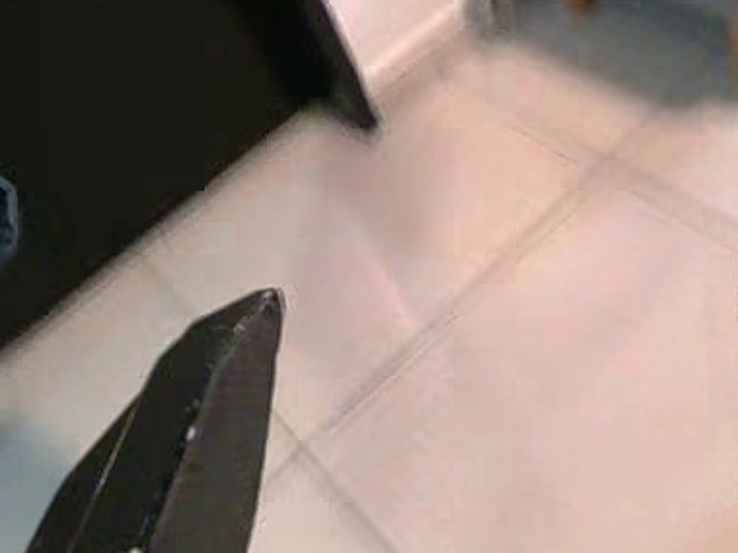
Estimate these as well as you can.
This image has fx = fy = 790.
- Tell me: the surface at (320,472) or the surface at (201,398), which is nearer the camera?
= surface at (201,398)
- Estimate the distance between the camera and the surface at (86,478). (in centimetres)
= 8.1
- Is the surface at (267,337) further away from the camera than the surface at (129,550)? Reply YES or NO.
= YES.
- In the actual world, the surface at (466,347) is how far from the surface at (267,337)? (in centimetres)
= 90.6
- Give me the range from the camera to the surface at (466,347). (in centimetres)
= 100.4
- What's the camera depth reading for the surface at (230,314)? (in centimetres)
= 10.7
